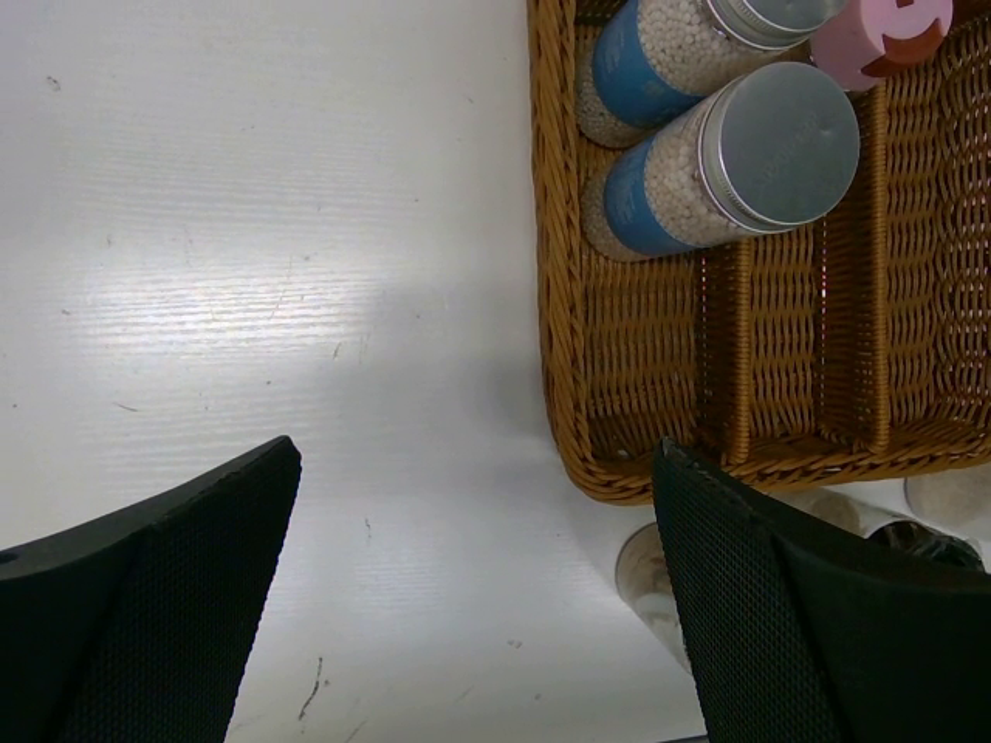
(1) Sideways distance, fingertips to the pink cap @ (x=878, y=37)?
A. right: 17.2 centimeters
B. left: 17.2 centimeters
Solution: A
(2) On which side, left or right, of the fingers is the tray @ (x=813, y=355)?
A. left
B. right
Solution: B
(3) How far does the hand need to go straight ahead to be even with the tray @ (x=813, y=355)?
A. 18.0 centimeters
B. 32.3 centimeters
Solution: A
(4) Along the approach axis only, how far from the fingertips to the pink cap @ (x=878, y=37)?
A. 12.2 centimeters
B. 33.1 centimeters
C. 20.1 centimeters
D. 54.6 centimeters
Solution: C
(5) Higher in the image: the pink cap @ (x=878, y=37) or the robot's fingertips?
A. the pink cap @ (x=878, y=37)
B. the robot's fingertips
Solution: A
